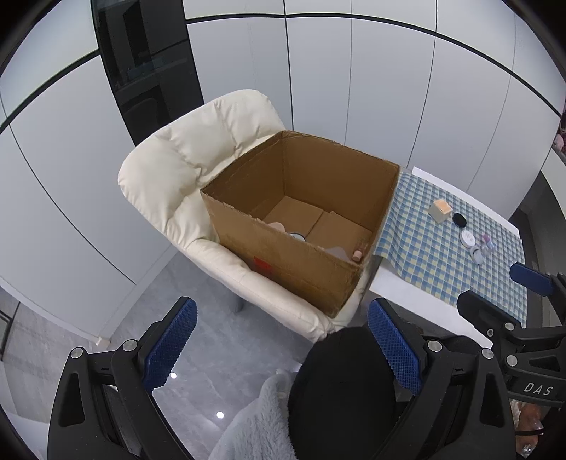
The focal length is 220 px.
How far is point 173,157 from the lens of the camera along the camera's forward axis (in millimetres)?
448

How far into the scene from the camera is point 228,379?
71.8 centimetres

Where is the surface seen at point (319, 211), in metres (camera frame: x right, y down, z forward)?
(0.108, -0.079, 0.620)

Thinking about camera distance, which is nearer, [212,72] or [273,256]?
[273,256]

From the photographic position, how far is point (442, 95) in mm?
779

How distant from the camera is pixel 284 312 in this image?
1.135 feet

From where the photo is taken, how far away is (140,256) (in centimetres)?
89.4

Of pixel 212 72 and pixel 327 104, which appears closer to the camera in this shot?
pixel 212 72

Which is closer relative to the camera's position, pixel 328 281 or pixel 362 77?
pixel 328 281

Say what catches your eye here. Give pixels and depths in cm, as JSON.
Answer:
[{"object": "small peach cylinder", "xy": [357, 256], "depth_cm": 50.8}]

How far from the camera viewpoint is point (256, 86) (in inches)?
41.00

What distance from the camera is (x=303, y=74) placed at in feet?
3.856

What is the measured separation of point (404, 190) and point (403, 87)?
2.768 ft

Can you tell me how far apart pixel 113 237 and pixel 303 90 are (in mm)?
1458

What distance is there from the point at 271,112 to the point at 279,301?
1.858 feet

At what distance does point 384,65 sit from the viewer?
85.5 cm

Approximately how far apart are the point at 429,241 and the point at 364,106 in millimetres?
1087

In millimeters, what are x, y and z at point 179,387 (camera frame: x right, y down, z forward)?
(-427, 619, 686)
